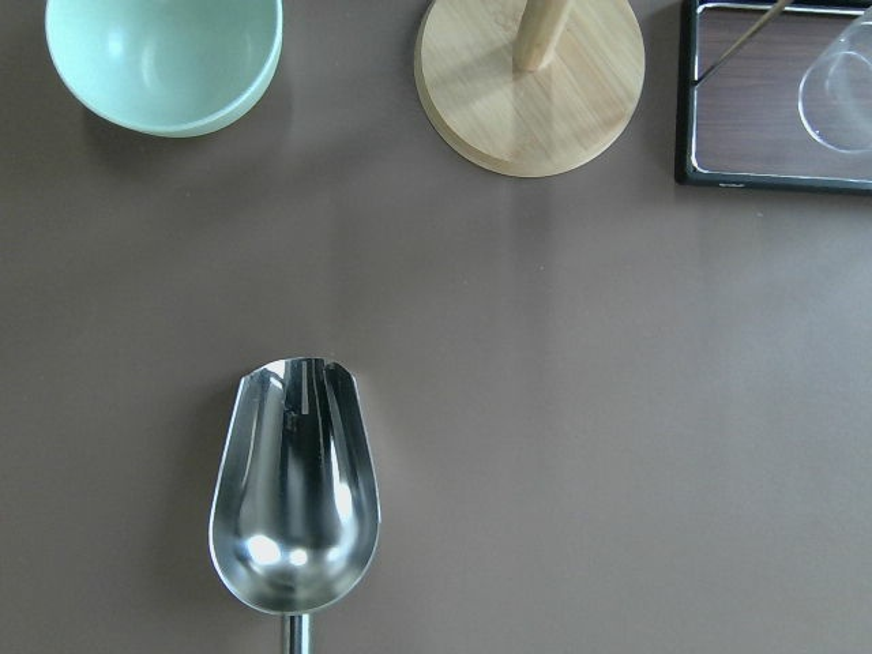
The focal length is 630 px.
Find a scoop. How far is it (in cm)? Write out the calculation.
Position in the image: (294, 518)
Edge pixels: (275, 613), (328, 361)
Size in the image = √((328 − 275)² + (613 − 361)²) = 258 px
Actual size ≈ 14.5 cm
Distance = focal length × actual size ÷ size in the image = 630 × 14.5 ÷ 258 = 35.4 cm
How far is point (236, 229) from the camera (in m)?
0.40
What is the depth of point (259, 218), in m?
0.40
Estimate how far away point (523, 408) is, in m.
0.40
